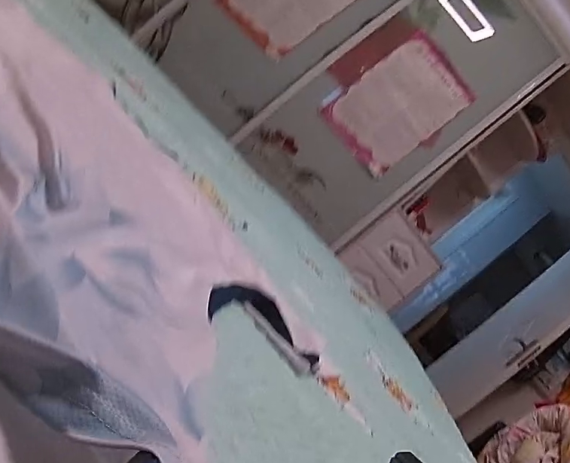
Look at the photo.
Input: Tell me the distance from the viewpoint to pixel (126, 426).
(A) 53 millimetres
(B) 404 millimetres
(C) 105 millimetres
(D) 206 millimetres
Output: D
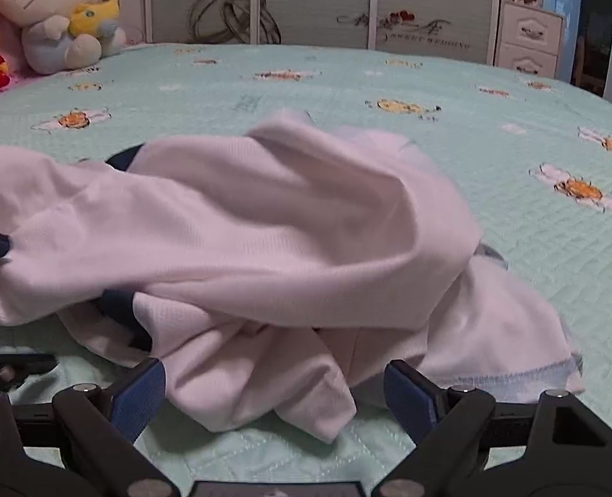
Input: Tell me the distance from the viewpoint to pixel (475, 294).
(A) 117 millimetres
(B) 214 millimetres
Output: B
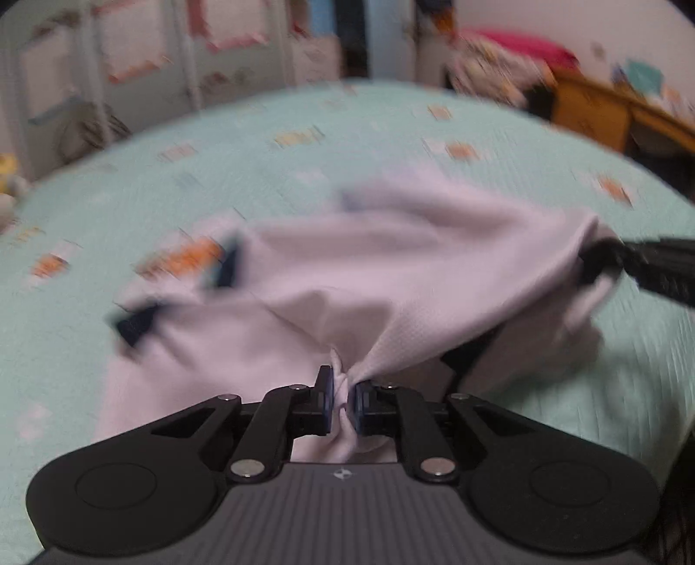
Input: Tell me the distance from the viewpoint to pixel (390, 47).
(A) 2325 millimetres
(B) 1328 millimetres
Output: A
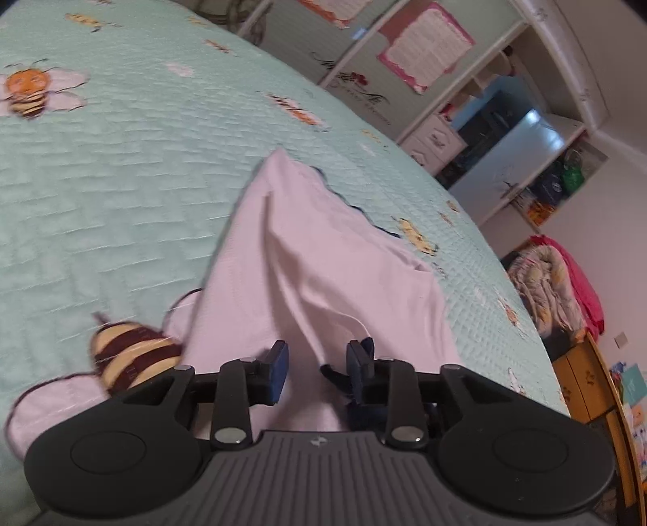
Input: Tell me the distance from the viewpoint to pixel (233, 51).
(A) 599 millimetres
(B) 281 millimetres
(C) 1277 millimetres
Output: A
